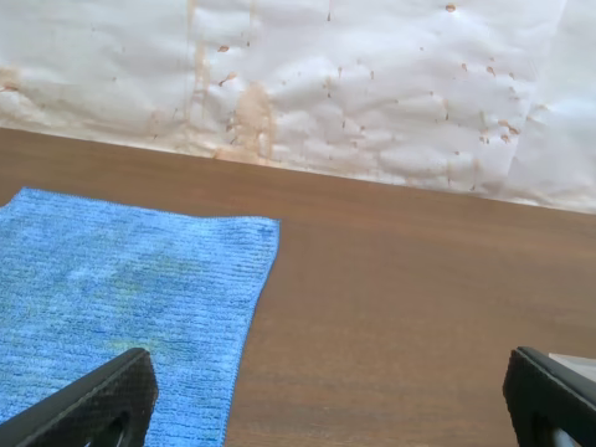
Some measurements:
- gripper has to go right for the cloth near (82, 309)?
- no
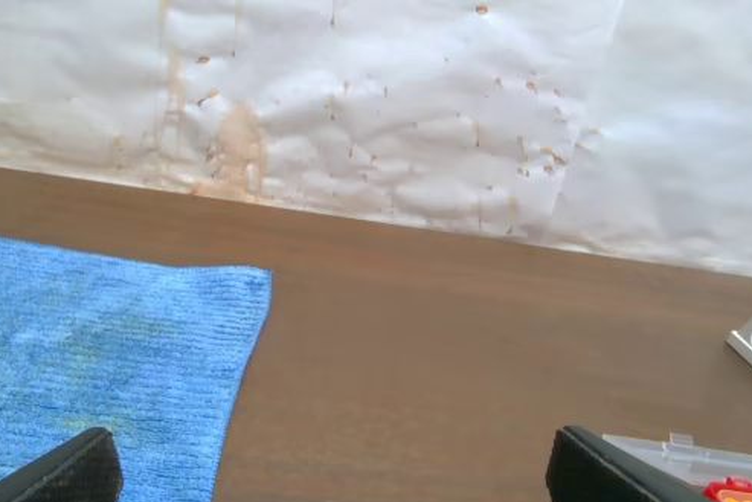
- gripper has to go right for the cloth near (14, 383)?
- no
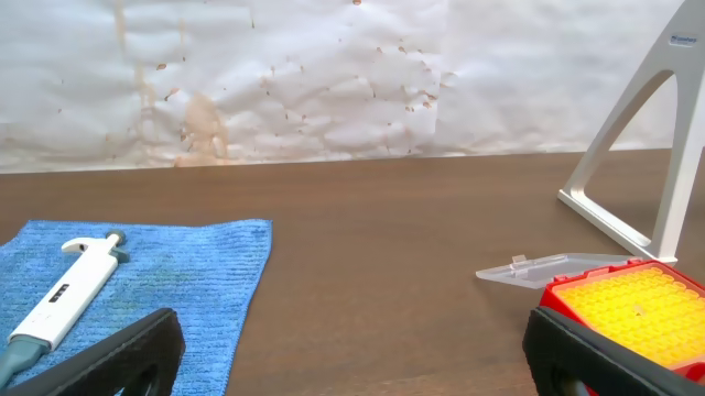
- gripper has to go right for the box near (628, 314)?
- yes
